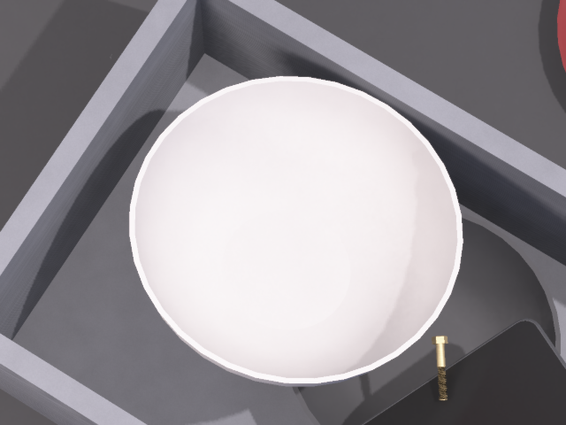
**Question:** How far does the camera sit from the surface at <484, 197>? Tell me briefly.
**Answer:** 4.1 feet, roughly.

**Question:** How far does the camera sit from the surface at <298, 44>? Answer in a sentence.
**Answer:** I'd say 3.9 feet.

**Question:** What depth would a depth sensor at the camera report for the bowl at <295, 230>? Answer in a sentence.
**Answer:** The bowl at <295, 230> sits about 4.0 feet away.

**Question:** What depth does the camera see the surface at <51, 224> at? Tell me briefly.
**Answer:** Roughly 3.9 feet from the viewpoint.

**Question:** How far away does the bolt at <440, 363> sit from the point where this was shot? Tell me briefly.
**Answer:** 3.8 feet.

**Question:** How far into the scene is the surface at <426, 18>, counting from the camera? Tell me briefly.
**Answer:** Estimated at 4.3 feet.

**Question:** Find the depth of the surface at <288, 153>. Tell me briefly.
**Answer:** About 4.0 feet from the camera.

